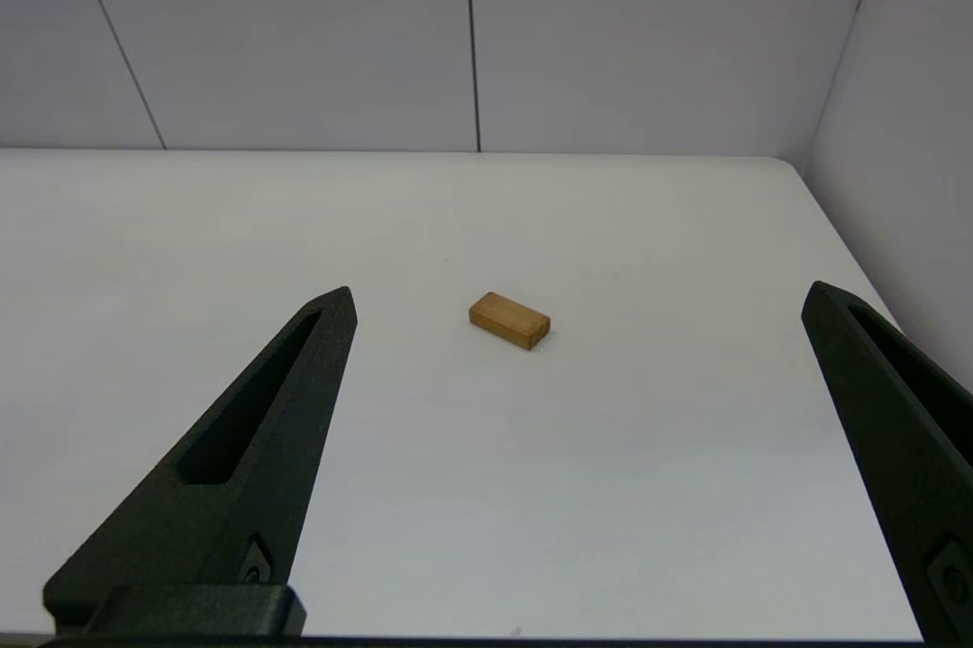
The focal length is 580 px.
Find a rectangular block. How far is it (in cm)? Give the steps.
Location: (520, 325)
Endpoints: (474, 304), (544, 336)
Span in the image = √((544 - 474)² + (336 - 304)²) = 77 px
Actual span ≈ 6.1 cm
Distance = focal length · actual span / span in the image = 580 · 6.1 / 77 = 45.9 cm
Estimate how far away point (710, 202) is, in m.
0.62
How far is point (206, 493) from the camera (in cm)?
7.3
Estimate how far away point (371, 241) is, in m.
0.56
